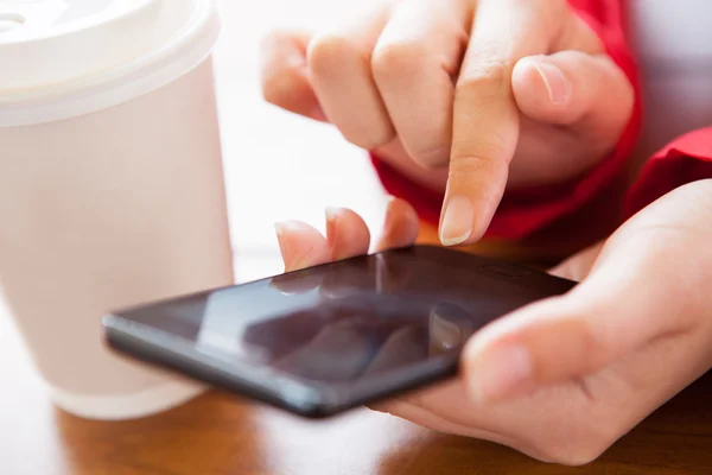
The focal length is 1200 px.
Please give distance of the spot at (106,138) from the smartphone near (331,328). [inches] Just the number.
3.6

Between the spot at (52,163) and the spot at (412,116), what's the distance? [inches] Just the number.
4.5

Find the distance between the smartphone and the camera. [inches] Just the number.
11.7

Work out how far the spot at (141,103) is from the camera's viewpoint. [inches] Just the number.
13.5

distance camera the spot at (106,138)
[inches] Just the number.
13.4

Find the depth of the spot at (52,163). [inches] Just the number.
13.3

